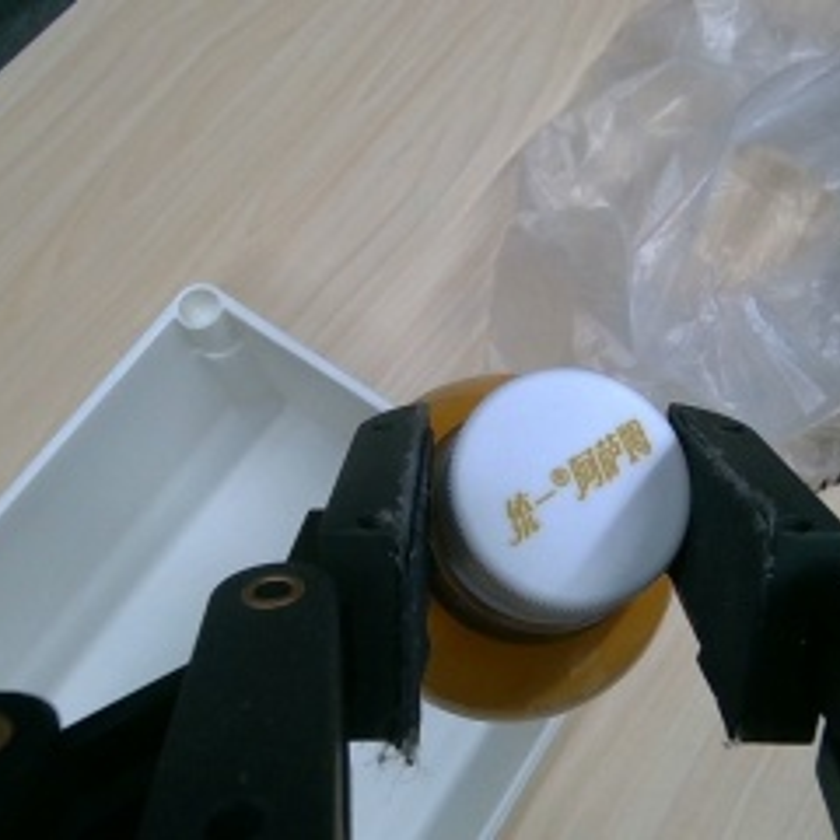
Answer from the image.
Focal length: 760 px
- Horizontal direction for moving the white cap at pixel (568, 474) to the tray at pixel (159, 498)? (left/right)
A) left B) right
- A
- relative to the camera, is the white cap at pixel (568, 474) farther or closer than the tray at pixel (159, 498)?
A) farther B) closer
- B
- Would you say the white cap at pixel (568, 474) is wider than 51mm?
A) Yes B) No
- B
